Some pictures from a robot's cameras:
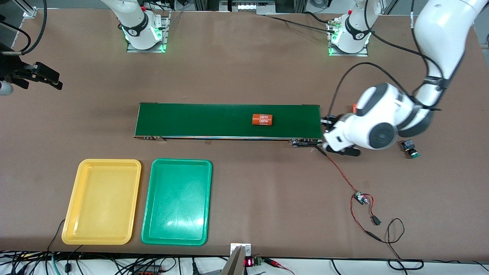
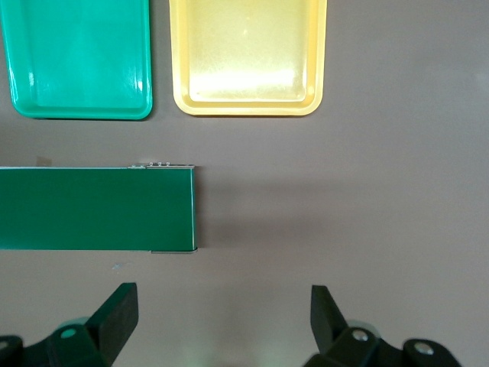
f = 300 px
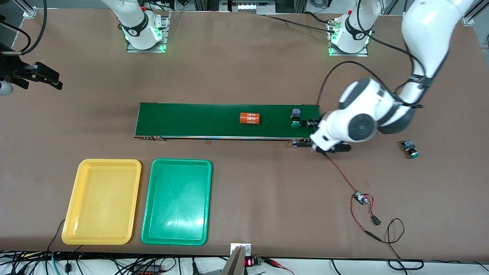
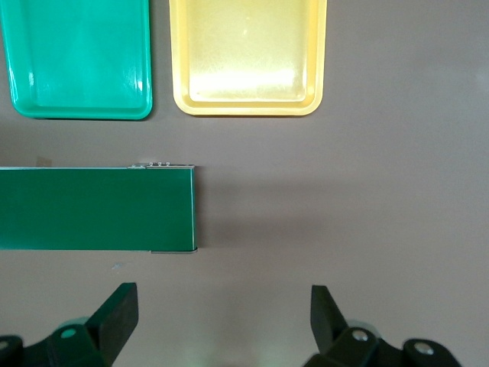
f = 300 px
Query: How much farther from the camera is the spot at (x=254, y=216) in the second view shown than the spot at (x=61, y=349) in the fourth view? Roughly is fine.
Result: 50 centimetres
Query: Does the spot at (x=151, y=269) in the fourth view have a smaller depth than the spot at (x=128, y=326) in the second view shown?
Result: No
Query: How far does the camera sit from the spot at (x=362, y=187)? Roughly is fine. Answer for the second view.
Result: Approx. 58 centimetres
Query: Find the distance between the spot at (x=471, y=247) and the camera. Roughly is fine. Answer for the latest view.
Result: Approx. 61 centimetres
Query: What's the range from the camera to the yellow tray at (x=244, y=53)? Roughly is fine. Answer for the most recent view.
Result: Approx. 53 centimetres
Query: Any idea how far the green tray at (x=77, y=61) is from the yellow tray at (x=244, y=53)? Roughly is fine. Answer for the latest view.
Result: Approx. 31 centimetres
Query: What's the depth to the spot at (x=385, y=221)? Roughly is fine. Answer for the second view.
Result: Approx. 60 centimetres
